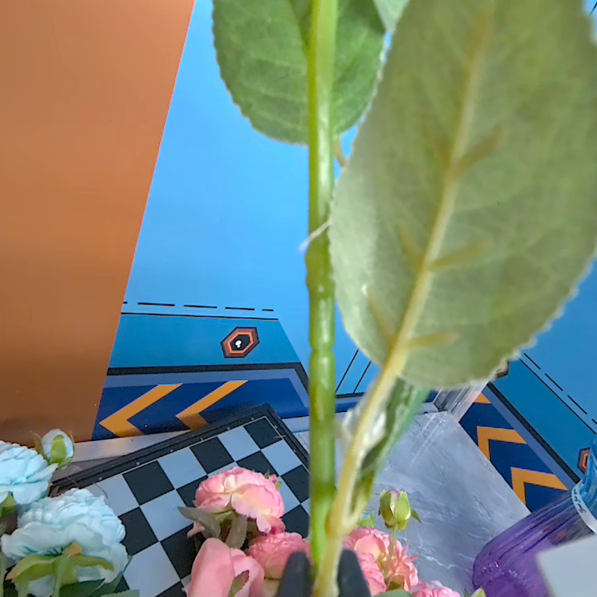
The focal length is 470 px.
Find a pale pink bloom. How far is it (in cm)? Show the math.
Location: (239, 490)
Endpoints: (203, 481), (283, 512)
Apparent size = √((283 - 203)² + (512 - 481)²) = 86 px
Actual size ≈ 7.2 cm
Depth = focal length × actual size / apparent size = 470 × 7.2 / 86 = 39.3 cm
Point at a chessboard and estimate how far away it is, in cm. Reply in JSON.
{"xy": [147, 482], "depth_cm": 42.8}
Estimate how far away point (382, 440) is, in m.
0.084
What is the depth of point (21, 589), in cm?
29.7
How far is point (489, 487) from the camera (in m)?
0.702
